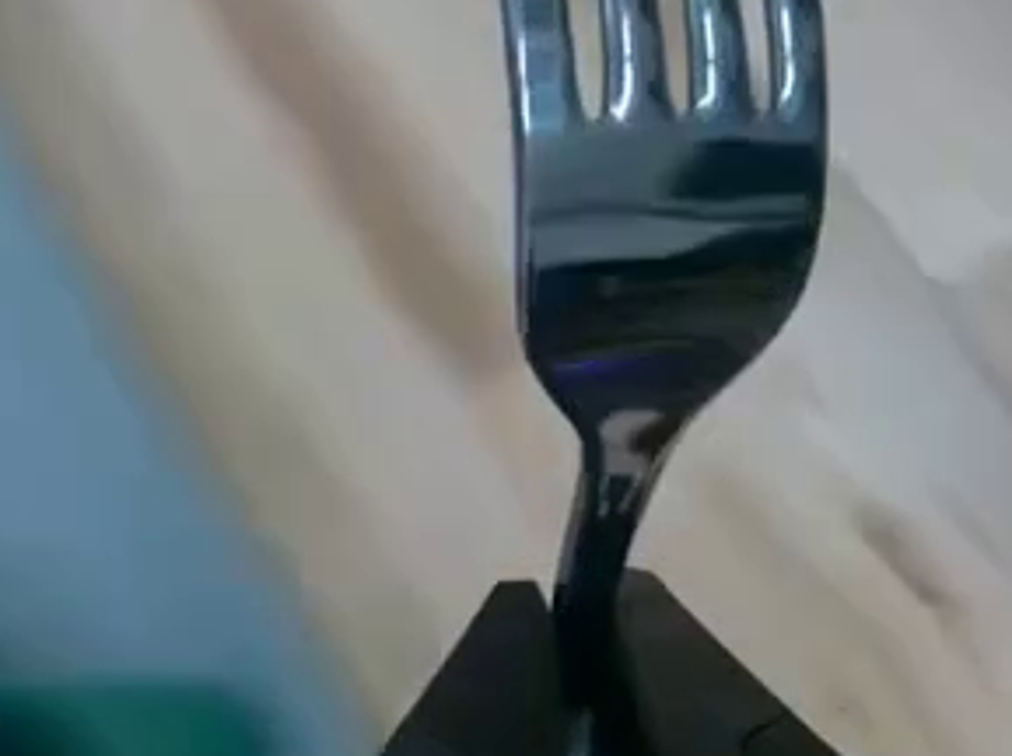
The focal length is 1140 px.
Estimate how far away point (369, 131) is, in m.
0.384
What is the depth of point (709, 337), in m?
0.090
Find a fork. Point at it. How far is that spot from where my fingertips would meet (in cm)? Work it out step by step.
Where the fingertips would meet: at (532, 628), depth ≈ 10.9 cm
Fork: at (667, 187), depth ≈ 8.8 cm
Forward = object depth - fingertip depth = 8.8 - 10.9 = -2.1 cm
Right of the fingertips ≈ 0.8 cm
Down from the fingertips ≈ -3.8 cm
Distance = √(forward² + right² + down²) = √((-2.1)² + 0.8² + (-3.8)²) = 4.4 cm
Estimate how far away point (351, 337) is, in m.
0.380
